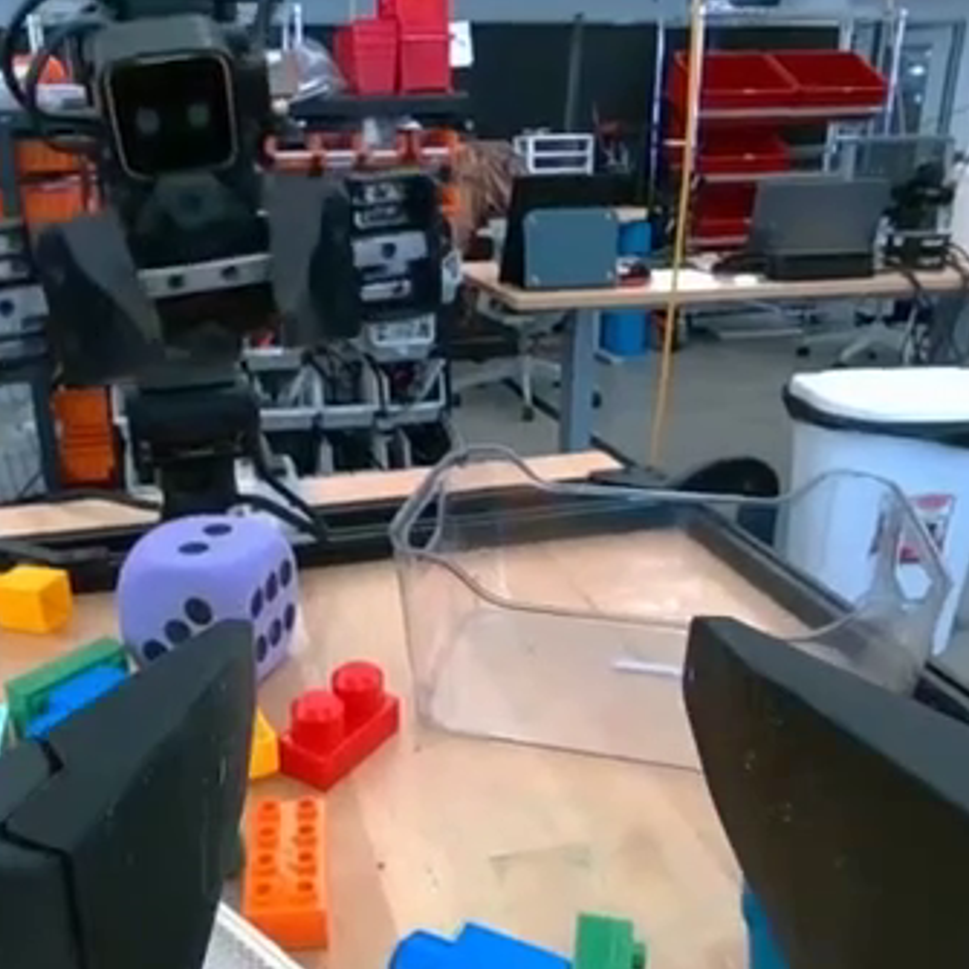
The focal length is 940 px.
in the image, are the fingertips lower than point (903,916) No.
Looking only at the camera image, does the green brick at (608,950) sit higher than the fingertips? No.
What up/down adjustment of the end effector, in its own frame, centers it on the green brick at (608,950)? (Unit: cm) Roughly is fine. Shift 20 cm down.
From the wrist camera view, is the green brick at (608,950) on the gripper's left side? no
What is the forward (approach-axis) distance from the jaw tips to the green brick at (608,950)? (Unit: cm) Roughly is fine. About 14 cm along the axis.
